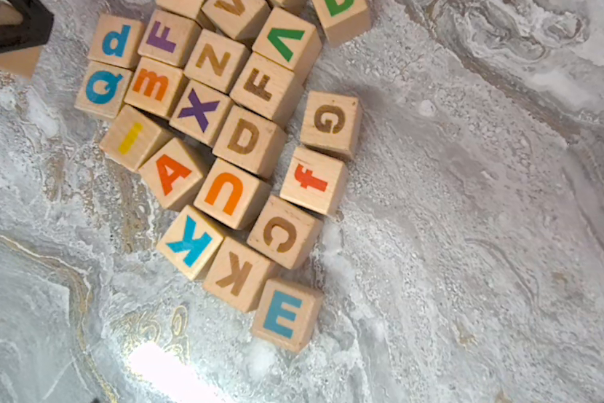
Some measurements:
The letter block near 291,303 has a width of 0.033 m.
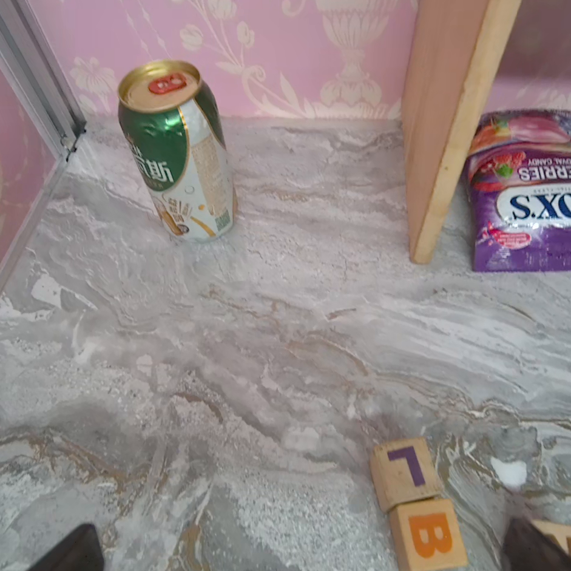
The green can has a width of 0.061 m.
